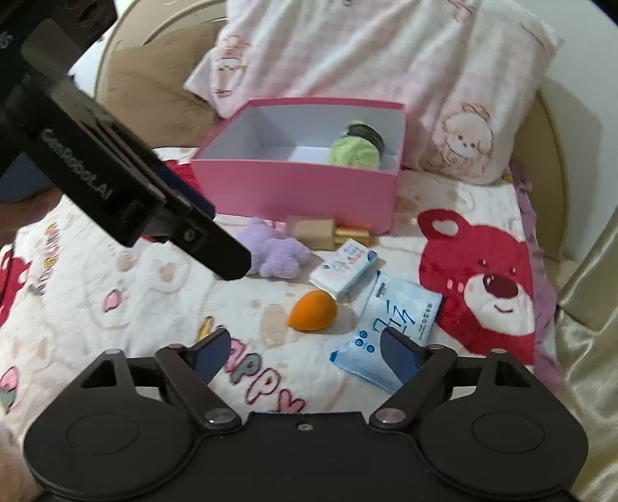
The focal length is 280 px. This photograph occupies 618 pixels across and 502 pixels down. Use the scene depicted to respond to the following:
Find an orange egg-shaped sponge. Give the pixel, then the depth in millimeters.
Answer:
(313, 311), 281 millimeters

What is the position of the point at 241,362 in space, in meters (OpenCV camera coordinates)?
(-0.063, 0.096, 0.278)

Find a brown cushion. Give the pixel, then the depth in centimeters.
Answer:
(155,89), 56.4 centimeters

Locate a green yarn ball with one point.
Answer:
(353, 153)

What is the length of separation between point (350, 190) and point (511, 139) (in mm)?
324

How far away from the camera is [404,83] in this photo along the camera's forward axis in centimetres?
38.1

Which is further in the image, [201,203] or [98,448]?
[201,203]

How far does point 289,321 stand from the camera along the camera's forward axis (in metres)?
0.294

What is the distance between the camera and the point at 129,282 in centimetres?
36.4

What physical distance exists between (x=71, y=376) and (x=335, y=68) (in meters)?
0.630

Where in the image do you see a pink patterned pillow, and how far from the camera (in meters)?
(367, 50), 0.373 meters

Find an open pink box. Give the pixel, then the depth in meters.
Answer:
[294,185], 0.345 meters

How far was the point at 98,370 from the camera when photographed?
6.8 centimetres

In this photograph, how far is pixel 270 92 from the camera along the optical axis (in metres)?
0.476

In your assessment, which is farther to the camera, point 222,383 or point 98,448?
point 222,383

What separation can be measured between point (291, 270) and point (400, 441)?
0.917 ft

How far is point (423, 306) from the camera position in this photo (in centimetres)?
28.3

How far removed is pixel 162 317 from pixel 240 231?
0.167 meters

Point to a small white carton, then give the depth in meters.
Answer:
(344, 268), 0.325 meters

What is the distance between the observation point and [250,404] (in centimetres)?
24.7

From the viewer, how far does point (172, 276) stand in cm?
36.7

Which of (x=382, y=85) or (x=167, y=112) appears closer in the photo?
(x=382, y=85)

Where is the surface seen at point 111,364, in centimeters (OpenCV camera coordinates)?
(-6.1, 3.0, 7.2)
